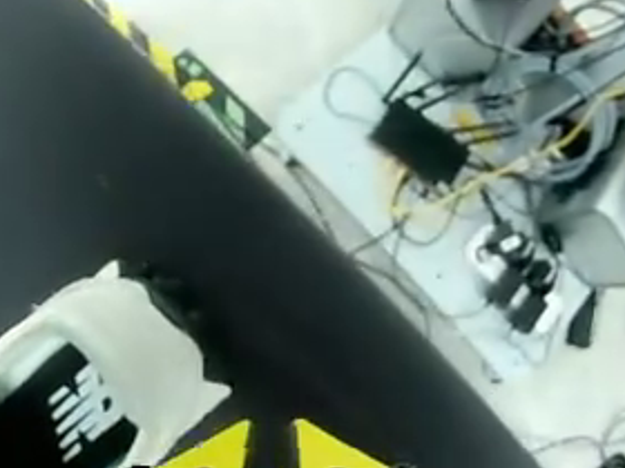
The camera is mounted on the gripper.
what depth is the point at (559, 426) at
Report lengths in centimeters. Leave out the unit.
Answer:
108
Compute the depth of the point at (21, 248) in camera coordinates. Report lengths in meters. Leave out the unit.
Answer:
0.23
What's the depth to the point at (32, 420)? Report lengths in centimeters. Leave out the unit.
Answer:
19
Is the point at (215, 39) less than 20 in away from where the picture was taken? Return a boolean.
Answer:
false
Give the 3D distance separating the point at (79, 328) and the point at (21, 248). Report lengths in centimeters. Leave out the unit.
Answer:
13
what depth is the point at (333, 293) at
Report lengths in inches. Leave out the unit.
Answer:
10
